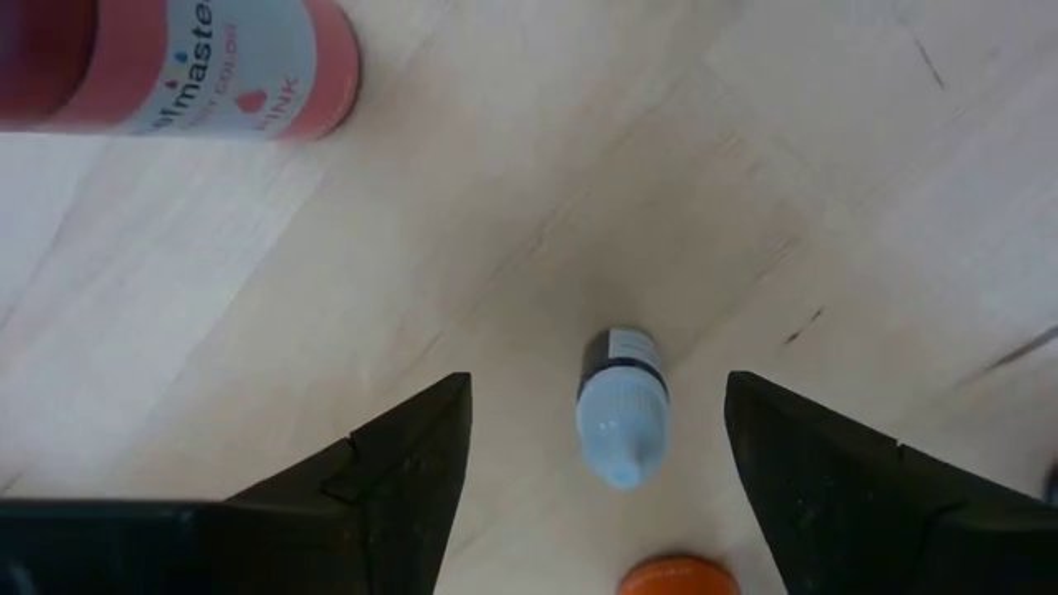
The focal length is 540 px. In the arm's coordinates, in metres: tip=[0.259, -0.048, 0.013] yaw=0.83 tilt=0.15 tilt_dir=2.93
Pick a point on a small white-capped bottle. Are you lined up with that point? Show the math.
Small white-capped bottle: at (624, 405)
Going straight down, the gripper lands at: (583, 396)
Error right in the picture ≈ 0.007 m
Error up in the picture ≈ 0.001 m
Picture right, in the arm's axes = (cos(yaw), sin(yaw)) = (cos(0.83), sin(0.83)) = (0.675, 0.738)
Picture up, in the arm's axes = (-sin(yaw), cos(yaw)) = (-0.738, 0.675)
Move = error right * picture right + error up * picture up = 0.007 * (0.675, 0.738) + 0.001 * (-0.738, 0.675) = (0.004, 0.006) m
Target = tip + move = (0.259, -0.048) + (0.004, 0.006) = (0.263, -0.042) m
Distance to move = sqrt(0.004^2 + 0.006^2) = 0.007 m
Lined up (within 0.02 m)? 0.007 < 0.02, so yes
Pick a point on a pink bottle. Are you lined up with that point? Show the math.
Pink bottle: at (182, 66)
Going straight down, the gripper lands at: (583, 396)
Error right in the picture ≈ -0.056 m
Error up in the picture ≈ 0.058 m
Picture right, in the arm's axes = (cos(yaw), sin(yaw)) = (cos(0.83), sin(0.83)) = (0.675, 0.738)
Picture up, in the arm's axes = (-sin(yaw), cos(yaw)) = (-0.738, 0.675)
Move = error right * picture right + error up * picture up = -0.056 * (0.675, 0.738) + 0.058 * (-0.738, 0.675) = (-0.081, -0.002) m
Target = tip + move = (0.259, -0.048) + (-0.081, -0.002) = (0.178, -0.050) m
Distance to move = sqrt((-0.081)^2 + (-0.002)^2) = 0.081 m
Lined up (within 0.02 m)? 0.081 >= 0.02, so no
